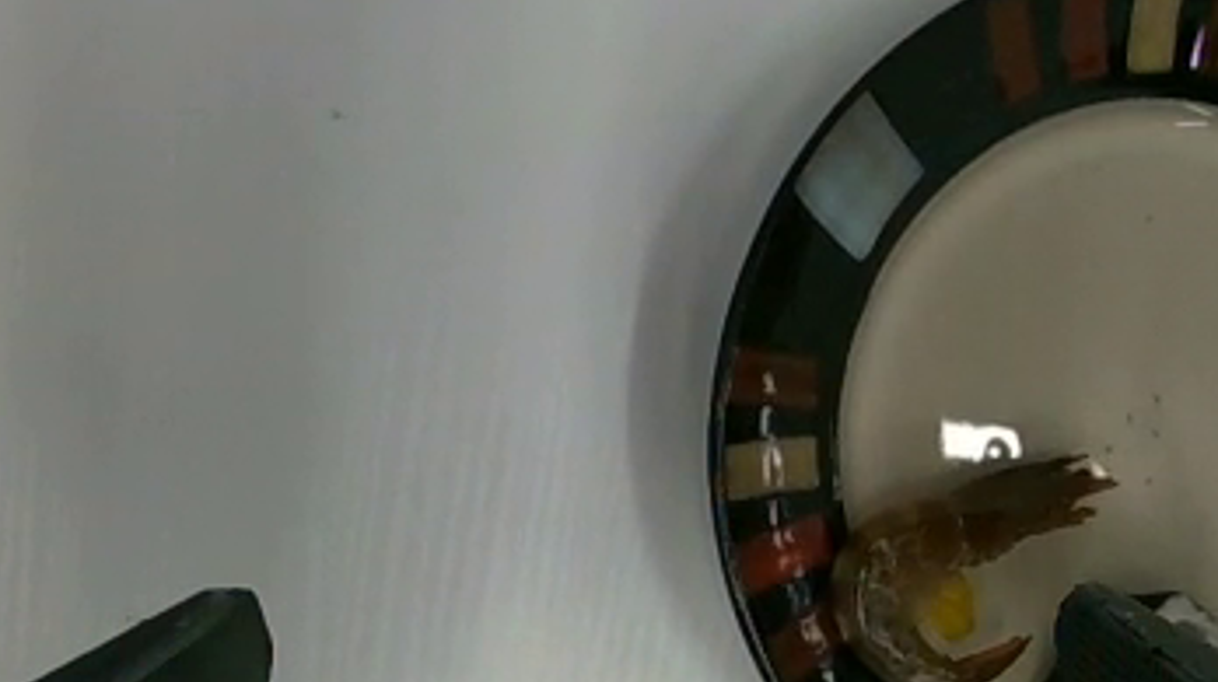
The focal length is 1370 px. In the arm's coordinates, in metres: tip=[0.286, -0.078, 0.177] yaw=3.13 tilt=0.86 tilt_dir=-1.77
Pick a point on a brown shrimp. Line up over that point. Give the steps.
Brown shrimp: at (908, 550)
Spot straight below the gripper: (504, 509)
Gap right in the picture ~ 0.089 m
Gap up in the picture ~ -0.009 m
Picture right, in the arm's axes = (cos(yaw), sin(yaw)) = (cos(3.13), sin(3.13)) = (-1.000, 0.012)
Picture up, in the arm's axes = (-sin(yaw), cos(yaw)) = (-0.012, -1.000)
Move = gap right * picture right + gap up * picture up = 0.089 * (-1.000, 0.012) + (-0.009) * (-0.012, -1.000) = (-0.089, 0.010) m
Goal = tip + move = (0.286, -0.078) + (-0.089, 0.010) = (0.197, -0.068) m
Distance to move = sqrt((-0.089)**2 + 0.010**2) = 0.090 m
Lined up already (within 0.02 m)? 0.090 >= 0.02, so no
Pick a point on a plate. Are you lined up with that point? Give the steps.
Plate: at (1163, 215)
Spot straight below the gripper: (504, 509)
Gap right in the picture ~ 0.155 m
Gap up in the picture ~ 0.069 m
Picture right, in the arm's axes = (cos(yaw), sin(yaw)) = (cos(3.13), sin(3.13)) = (-1.000, 0.012)
Picture up, in the arm's axes = (-sin(yaw), cos(yaw)) = (-0.012, -1.000)
Move = gap right * picture right + gap up * picture up = 0.155 * (-1.000, 0.012) + 0.069 * (-0.012, -1.000) = (-0.156, -0.067) m
Goal = tip + move = (0.286, -0.078) + (-0.156, -0.067) = (0.130, -0.145) m
Distance to move = sqrt((-0.156)**2 + (-0.067)**2) = 0.170 m
Lined up (within 0.02 m)? 0.170 >= 0.02, so no
